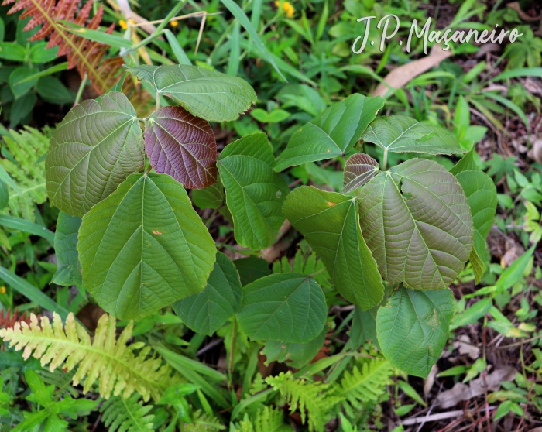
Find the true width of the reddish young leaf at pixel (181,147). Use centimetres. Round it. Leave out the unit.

6

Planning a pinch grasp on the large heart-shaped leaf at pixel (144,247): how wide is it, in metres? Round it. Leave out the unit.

0.14

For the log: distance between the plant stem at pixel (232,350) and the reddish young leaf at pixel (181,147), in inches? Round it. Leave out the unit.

12

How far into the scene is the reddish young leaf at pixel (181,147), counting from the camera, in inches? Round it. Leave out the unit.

21

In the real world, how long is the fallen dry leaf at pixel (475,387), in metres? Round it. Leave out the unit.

0.12

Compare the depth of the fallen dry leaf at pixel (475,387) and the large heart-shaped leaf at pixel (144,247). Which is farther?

fallen dry leaf

